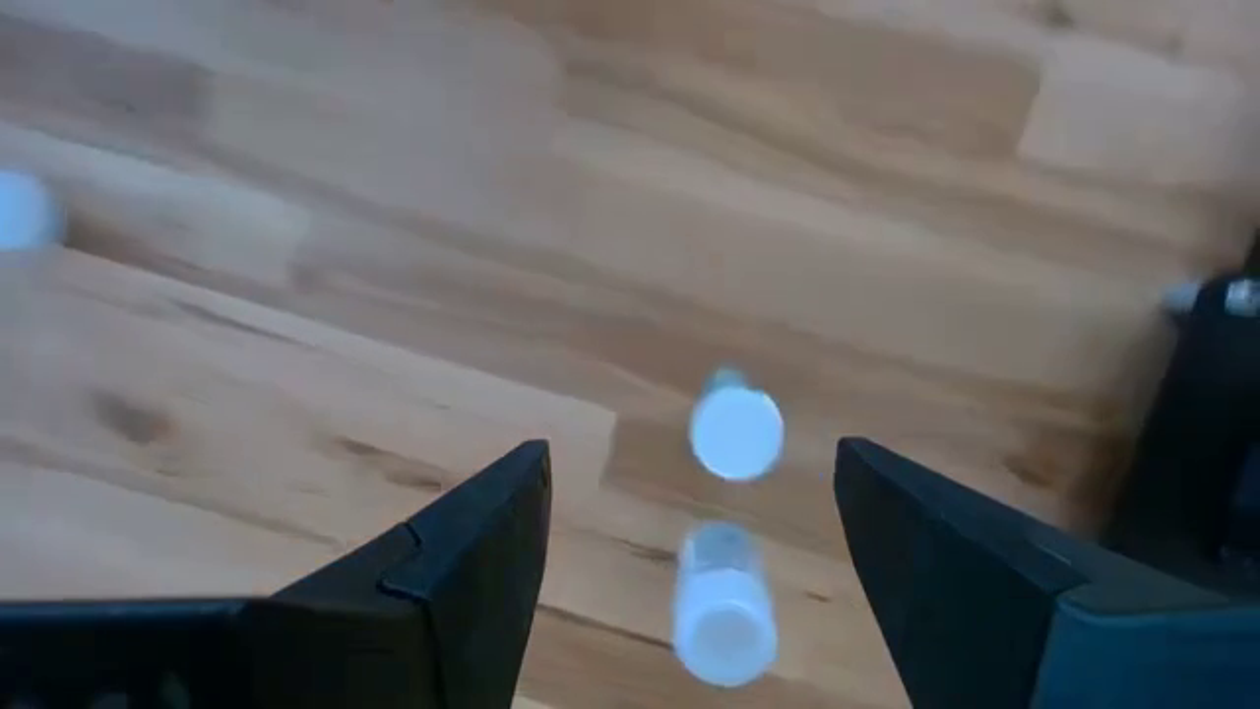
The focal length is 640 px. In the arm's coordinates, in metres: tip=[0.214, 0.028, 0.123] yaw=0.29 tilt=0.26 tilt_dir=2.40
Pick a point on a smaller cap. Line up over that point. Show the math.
Smaller cap: at (737, 420)
Spot straight below the gripper: (719, 354)
Error right in the picture ≈ 0.006 m
Error up in the picture ≈ -0.010 m
Picture right, in the arm's axes = (cos(yaw), sin(yaw)) = (cos(0.29), sin(0.29)) = (0.958, 0.286)
Picture up, in the arm's axes = (-sin(yaw), cos(yaw)) = (-0.286, 0.958)
Move = error right × picture right + error up × picture up = 0.006 × (0.958, 0.286) + (-0.010) × (-0.286, 0.958) = (0.009, -0.008) m
New position = tip + move = (0.214, 0.028) + (0.009, -0.008) = (0.223, 0.020) m
Distance to move = √(0.009² + (-0.008)²) = 0.012 m
Lined up already (within 0.02 m)? 0.012 < 0.02, so yes
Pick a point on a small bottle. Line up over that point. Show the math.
Small bottle: at (723, 607)
Spot straight below the gripper: (719, 354)
Error right in the picture ≈ 0.004 m
Error up in the picture ≈ -0.070 m
Picture right, in the arm's axes = (cos(yaw), sin(yaw)) = (cos(0.29), sin(0.29)) = (0.958, 0.286)
Picture up, in the arm's axes = (-sin(yaw), cos(yaw)) = (-0.286, 0.958)
Move = error right × picture right + error up × picture up = 0.004 × (0.958, 0.286) + (-0.070) × (-0.286, 0.958) = (0.024, -0.066) m
New position = tip + move = (0.214, 0.028) + (0.024, -0.066) = (0.238, -0.038) m
Distance to move = √(0.024² + (-0.066)²) = 0.070 m
Lined up already (within 0.02 m)? 0.070 ≥ 0.02, so no
